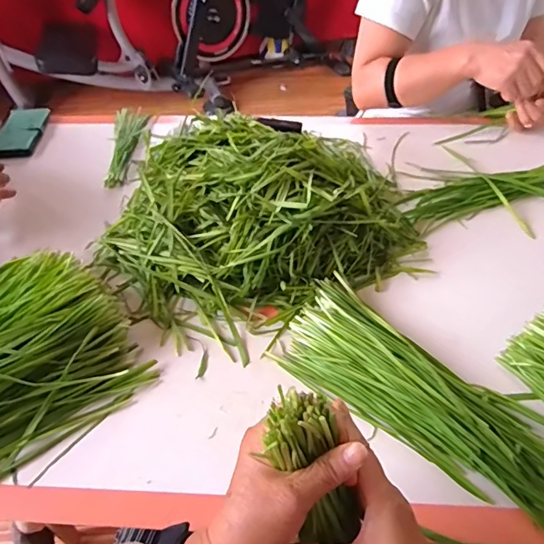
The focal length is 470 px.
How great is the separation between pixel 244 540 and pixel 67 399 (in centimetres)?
32.0

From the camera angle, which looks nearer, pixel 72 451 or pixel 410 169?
pixel 72 451

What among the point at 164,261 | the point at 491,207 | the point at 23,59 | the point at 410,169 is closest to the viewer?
the point at 164,261

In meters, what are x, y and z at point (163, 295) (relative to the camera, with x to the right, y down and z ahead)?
(-0.145, 0.034, 0.622)

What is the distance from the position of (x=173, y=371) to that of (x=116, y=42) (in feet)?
8.38

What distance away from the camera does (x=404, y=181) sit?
0.81 meters

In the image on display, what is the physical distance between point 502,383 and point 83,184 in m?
0.77

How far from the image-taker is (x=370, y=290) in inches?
24.82

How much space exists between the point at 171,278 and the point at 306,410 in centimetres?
36.7

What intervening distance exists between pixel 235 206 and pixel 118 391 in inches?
10.64

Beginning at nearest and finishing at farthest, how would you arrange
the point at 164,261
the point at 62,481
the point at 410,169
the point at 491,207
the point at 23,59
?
1. the point at 62,481
2. the point at 164,261
3. the point at 491,207
4. the point at 410,169
5. the point at 23,59

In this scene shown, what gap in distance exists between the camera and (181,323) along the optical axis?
1.949ft

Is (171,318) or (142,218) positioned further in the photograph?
(142,218)

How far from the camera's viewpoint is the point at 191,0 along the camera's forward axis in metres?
2.52

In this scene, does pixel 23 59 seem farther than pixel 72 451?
Yes

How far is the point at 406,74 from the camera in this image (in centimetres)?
89.8

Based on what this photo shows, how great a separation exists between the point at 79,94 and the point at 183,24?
25.19 inches

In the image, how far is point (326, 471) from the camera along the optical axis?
280 millimetres

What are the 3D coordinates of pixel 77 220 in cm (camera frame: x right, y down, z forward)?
(-33.2, -8.4, 81.3)

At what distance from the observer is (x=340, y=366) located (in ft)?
1.72

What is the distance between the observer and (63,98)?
8.256 ft

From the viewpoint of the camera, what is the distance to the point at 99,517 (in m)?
0.44

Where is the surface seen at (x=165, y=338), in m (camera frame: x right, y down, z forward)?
(-0.133, 0.086, 0.578)
